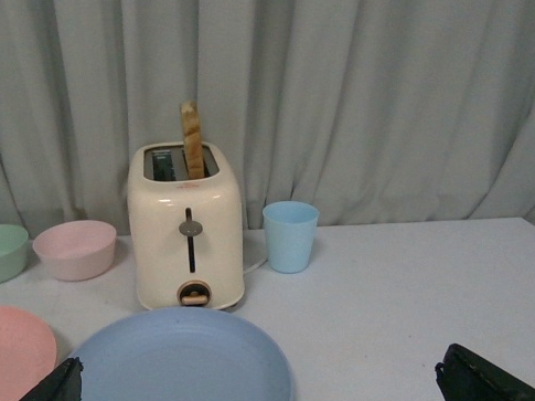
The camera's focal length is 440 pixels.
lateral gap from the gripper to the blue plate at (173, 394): Left: 4 centimetres.
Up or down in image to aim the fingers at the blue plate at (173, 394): Down.
